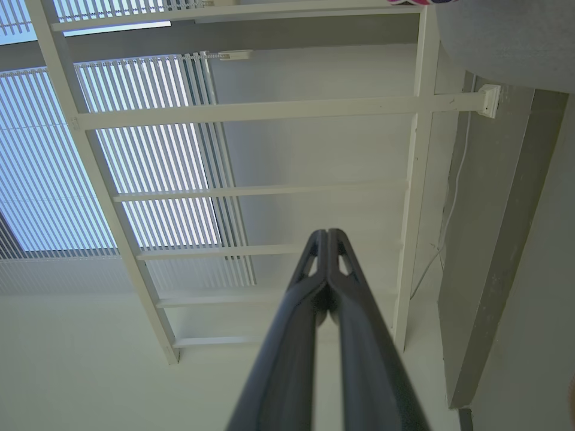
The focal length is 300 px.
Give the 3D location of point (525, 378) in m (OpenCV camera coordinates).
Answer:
(0.569, 0.393, 0.633)

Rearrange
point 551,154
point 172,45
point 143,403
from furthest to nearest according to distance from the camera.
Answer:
point 143,403 > point 172,45 > point 551,154

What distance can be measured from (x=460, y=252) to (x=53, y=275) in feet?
4.719

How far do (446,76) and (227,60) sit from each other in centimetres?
54.3

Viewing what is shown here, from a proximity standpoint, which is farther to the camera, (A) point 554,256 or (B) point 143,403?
(B) point 143,403

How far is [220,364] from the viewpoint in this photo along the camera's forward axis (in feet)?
3.450

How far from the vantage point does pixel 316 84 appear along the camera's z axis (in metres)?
0.733

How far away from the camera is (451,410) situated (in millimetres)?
984

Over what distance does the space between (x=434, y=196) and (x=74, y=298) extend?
138.4 cm

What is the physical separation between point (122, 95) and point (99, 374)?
37.04 inches

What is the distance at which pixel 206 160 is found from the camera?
2.842 feet

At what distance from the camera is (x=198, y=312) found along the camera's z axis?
1.129 metres

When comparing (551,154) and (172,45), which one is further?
(172,45)

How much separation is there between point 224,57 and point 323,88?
0.254 meters

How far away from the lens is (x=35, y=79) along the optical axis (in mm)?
834

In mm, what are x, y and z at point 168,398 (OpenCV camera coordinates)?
(-401, 617, 1019)

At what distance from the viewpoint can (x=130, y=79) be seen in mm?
778

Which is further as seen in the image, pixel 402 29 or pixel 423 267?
pixel 423 267

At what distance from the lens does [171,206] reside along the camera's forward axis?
954mm

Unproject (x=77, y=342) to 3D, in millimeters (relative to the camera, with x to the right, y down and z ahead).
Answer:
(-767, 464, 1129)

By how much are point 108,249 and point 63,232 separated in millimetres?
158

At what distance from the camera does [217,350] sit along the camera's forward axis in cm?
107.4

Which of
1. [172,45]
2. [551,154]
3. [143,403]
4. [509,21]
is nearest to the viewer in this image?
[509,21]
